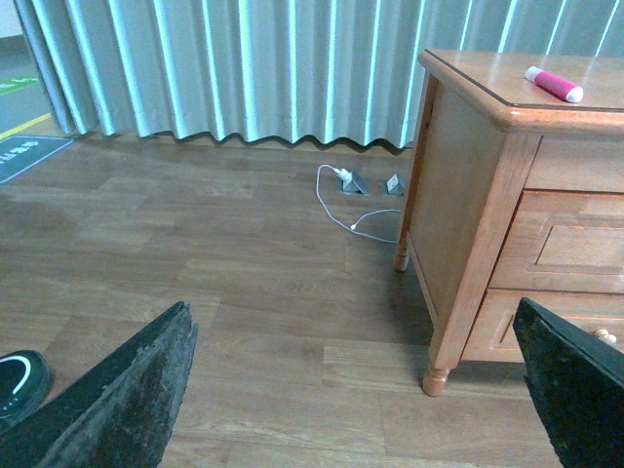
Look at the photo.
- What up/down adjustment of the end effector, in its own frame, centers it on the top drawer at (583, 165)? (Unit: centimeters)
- Go 7 centimeters down.
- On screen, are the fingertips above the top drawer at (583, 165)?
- No.
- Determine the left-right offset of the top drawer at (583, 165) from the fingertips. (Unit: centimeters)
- Looks like 29 centimeters right.
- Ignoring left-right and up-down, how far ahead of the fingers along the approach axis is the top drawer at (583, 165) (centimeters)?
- Still 33 centimeters.
